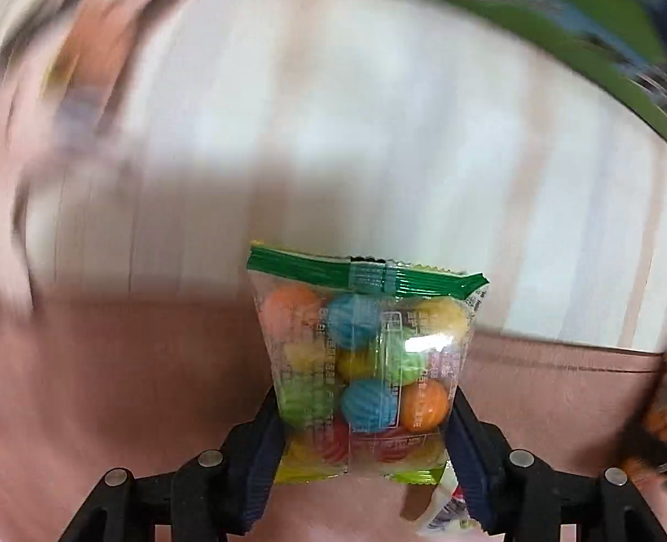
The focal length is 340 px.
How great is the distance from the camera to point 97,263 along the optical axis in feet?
0.406

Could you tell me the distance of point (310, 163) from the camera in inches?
4.84

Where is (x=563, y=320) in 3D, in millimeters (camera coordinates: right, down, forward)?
(110, 22, 134)

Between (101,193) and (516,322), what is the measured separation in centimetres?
19.2

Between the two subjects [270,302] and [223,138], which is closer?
[270,302]

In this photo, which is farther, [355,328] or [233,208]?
[233,208]

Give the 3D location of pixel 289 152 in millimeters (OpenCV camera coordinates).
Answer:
(-17, -45, 122)

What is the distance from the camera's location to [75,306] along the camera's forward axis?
4.96 inches

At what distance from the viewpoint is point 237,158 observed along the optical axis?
0.399 ft

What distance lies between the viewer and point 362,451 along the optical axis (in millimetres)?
85

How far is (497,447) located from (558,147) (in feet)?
0.440

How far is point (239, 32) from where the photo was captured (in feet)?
0.373

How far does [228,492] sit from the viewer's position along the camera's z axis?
2.32 inches

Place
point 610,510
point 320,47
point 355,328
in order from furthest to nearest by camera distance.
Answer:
point 320,47, point 355,328, point 610,510

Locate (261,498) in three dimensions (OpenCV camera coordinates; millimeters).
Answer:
(-18, 52, 64)

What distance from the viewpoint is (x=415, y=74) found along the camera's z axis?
0.120m

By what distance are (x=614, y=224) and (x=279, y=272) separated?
16.6cm

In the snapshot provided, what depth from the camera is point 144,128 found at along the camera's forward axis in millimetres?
118

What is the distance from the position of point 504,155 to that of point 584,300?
82 mm

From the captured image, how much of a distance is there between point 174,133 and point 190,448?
0.141 meters

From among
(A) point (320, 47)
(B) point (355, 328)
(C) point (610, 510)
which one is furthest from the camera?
(A) point (320, 47)

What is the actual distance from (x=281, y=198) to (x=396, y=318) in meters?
0.068

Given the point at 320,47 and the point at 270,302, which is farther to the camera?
the point at 320,47
